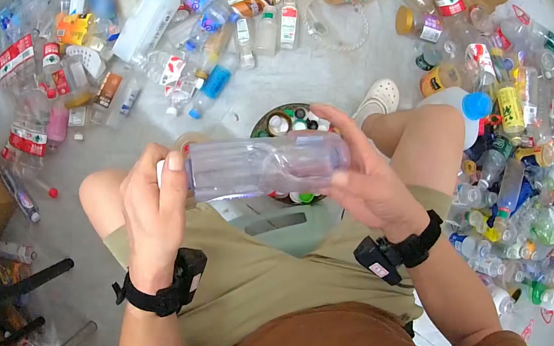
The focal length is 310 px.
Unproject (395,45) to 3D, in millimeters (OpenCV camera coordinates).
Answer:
(399, -416, 912)

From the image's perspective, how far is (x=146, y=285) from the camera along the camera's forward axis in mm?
271

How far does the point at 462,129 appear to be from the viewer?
457 mm

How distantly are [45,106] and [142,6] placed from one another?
0.437 metres

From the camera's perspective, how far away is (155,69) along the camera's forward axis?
0.795 metres

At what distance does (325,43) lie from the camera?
88.7 cm

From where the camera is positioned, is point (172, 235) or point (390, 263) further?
point (390, 263)

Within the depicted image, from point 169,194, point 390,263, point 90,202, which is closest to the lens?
point 169,194

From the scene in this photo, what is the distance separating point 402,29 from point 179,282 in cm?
94.4

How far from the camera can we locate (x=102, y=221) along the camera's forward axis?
16.36 inches

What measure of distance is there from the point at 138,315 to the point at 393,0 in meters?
1.108

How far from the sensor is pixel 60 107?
0.781 m

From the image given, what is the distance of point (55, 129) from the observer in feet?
2.578

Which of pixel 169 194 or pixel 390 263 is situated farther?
pixel 390 263

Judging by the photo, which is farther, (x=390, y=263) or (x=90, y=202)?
(x=90, y=202)

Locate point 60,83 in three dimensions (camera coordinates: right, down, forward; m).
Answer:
(-0.625, -0.275, 0.726)

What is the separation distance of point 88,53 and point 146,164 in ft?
2.479

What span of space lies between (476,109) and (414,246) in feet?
1.611

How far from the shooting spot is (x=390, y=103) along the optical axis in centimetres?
86.9

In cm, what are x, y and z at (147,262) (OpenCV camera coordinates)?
(-12.1, 8.5, 26.7)

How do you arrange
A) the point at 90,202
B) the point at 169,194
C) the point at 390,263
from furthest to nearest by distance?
the point at 90,202 > the point at 390,263 > the point at 169,194

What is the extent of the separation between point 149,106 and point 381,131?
2.133 ft

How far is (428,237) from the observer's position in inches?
12.34
